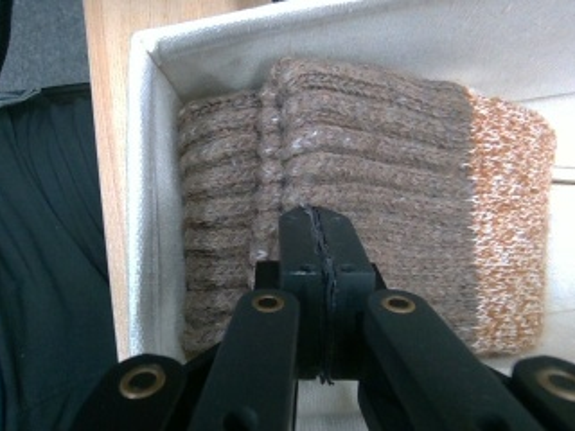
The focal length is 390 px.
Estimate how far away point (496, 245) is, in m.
0.12
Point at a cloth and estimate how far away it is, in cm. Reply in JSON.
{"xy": [372, 142], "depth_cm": 11.9}
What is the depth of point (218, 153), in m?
0.12
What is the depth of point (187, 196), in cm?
12.4
